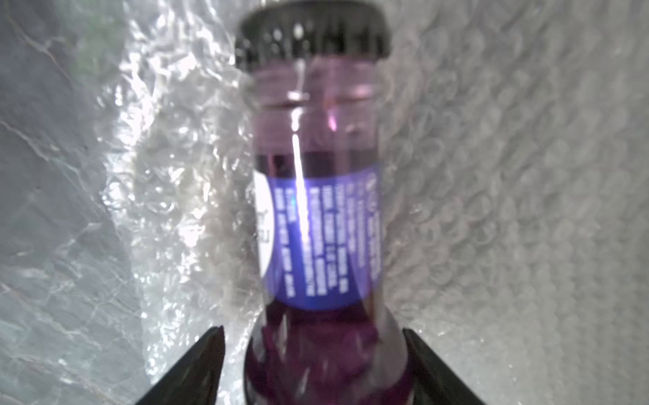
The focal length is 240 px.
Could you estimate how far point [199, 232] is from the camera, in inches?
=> 3.5
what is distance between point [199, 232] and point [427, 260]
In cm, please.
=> 9.3
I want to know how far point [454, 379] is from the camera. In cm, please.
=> 7.2
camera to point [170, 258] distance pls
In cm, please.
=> 9.3
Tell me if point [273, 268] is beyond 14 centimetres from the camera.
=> No
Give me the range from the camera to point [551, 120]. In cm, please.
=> 8.2
